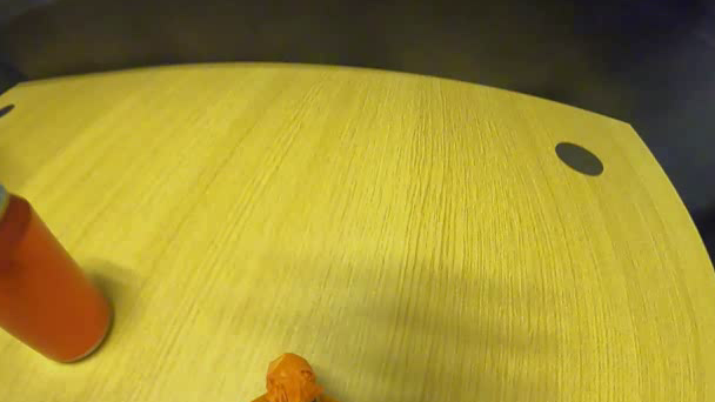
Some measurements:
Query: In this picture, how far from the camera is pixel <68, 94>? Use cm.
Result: 42.4 centimetres.
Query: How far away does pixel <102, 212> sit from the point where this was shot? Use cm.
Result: 24.3 centimetres.
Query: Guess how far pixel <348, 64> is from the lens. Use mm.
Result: 459 millimetres.
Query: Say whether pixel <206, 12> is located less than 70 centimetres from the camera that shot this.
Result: Yes.
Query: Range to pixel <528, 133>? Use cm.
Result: 37.5 centimetres.
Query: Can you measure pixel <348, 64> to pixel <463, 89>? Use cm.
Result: 14.9 centimetres.
